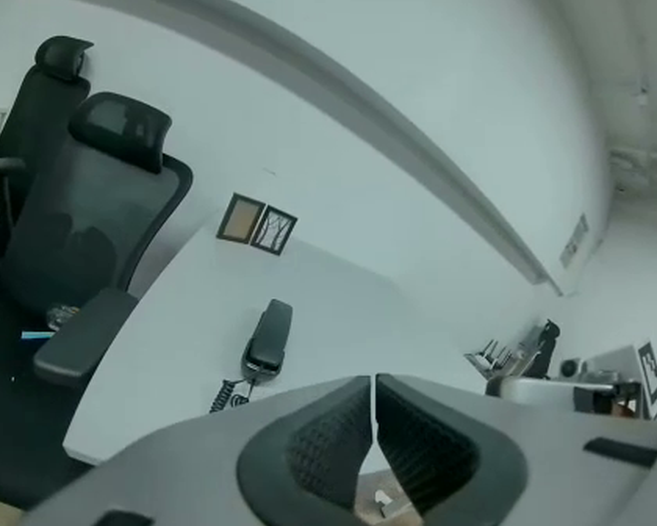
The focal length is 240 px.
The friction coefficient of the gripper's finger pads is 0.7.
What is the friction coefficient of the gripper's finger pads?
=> It is 0.7.
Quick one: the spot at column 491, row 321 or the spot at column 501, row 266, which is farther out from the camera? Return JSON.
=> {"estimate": "spot at column 491, row 321"}
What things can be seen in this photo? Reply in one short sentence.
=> There are two black office chairs, a white table, a dark telephone handset with a coiled cord, two small frames, and a gripper.
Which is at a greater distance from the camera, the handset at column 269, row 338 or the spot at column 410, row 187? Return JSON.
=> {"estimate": "spot at column 410, row 187"}
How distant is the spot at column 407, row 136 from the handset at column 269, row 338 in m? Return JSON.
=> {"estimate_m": 1.06}
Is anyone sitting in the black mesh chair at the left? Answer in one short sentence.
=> No, the chair is empty.
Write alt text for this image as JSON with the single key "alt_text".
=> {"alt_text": "Tilted wide-angle view from a gripper of a white table with a dark handset and two small frames, beside black office chairs."}
